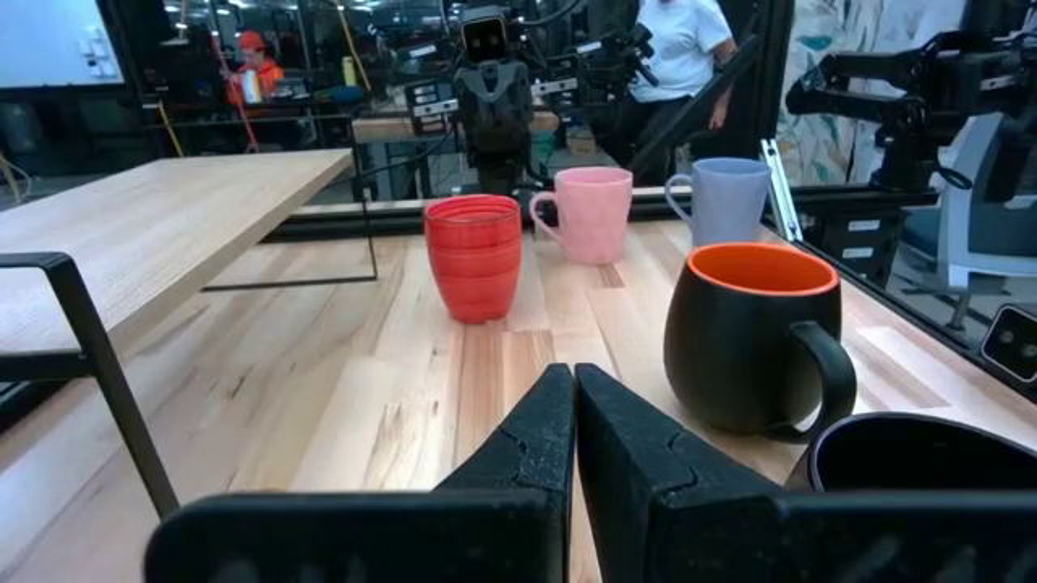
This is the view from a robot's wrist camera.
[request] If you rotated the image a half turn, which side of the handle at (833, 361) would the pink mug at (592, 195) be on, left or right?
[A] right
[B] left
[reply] [A] right
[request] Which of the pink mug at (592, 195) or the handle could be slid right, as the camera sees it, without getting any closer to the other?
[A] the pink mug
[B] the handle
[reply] [B] the handle
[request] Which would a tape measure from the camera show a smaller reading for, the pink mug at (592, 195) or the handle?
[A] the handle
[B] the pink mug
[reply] [A] the handle
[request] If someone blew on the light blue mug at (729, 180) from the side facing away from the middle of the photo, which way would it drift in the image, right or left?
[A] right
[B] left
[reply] [B] left
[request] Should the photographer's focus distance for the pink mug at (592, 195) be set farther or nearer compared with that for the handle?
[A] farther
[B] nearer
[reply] [A] farther
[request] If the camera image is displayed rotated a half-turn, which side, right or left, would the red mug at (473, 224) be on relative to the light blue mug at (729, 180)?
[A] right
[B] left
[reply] [A] right
